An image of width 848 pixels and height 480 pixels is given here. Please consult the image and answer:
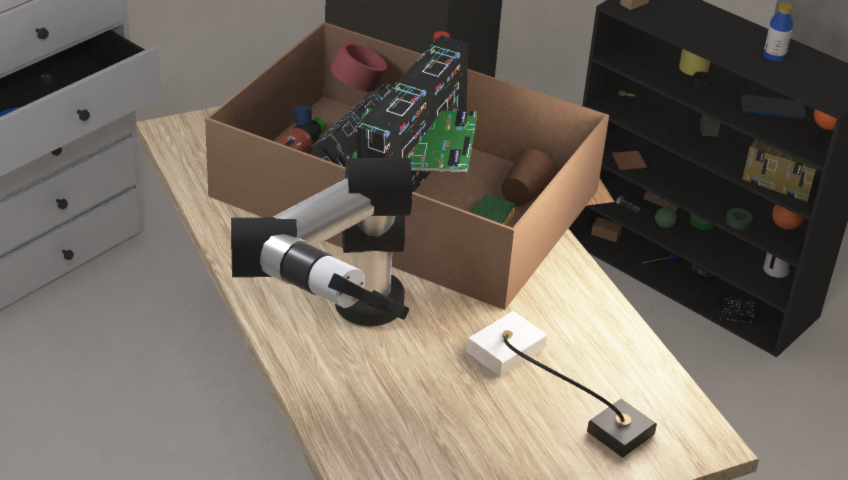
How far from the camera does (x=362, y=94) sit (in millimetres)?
2969

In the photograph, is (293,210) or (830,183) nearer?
(293,210)

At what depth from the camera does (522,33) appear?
200.80 inches

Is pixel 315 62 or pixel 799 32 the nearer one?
pixel 315 62

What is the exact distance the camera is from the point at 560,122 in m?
2.774

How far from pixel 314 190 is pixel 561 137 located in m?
0.492

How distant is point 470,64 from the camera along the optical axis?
162.80 inches

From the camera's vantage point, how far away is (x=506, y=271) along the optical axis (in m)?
2.492

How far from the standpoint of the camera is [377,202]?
7.448 ft

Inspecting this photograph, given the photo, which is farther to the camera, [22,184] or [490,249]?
[22,184]

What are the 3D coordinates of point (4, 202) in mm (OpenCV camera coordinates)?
(-1022, -91, 3679)

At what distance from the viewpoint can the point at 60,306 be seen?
3.883 meters

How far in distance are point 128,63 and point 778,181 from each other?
1.592 m

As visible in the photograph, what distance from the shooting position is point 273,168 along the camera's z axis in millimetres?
2625

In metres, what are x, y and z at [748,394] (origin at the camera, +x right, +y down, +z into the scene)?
(0.809, 0.385, 3.765)

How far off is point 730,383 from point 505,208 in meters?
1.311

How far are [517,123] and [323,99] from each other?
16.75 inches
